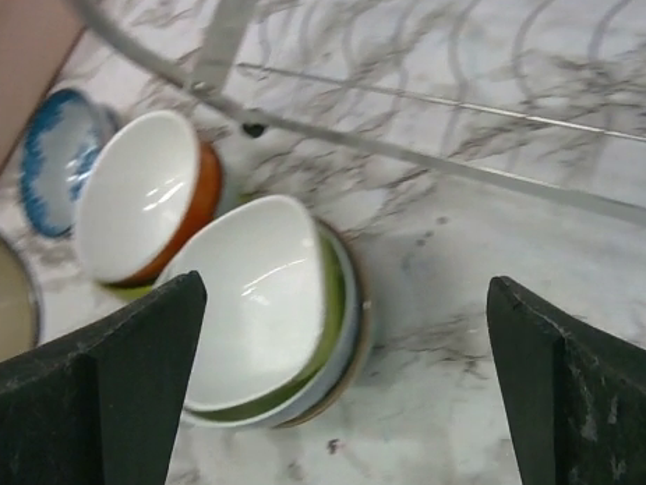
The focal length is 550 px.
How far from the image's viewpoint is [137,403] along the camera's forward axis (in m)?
0.113

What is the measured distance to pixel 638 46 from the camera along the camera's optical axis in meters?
0.285

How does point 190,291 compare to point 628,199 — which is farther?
point 628,199

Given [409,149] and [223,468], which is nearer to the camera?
[409,149]

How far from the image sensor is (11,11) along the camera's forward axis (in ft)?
1.819

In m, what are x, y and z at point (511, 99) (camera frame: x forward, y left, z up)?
(0.322, -0.114, 0.087)

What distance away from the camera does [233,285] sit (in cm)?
32.4

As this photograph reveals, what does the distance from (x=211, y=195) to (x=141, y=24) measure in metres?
0.320

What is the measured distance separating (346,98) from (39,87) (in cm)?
41.3

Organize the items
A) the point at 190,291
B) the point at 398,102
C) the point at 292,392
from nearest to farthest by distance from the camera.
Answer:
the point at 190,291 → the point at 292,392 → the point at 398,102

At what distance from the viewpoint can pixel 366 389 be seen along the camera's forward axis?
340mm

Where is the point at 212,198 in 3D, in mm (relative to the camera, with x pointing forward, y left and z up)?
(341, 67, 27)

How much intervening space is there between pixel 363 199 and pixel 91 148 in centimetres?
26.5

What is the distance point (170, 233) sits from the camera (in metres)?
0.324

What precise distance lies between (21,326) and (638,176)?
12.48 inches

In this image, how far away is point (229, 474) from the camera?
0.387 meters

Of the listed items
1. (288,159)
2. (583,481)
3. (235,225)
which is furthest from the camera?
(288,159)

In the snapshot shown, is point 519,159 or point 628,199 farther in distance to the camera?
point 519,159

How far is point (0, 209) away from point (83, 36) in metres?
0.218

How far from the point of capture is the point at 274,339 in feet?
1.021

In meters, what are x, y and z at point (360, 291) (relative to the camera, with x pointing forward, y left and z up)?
(0.277, -0.019, -0.025)

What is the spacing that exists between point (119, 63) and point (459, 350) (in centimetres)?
46.1

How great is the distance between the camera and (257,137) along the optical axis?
1.433 ft
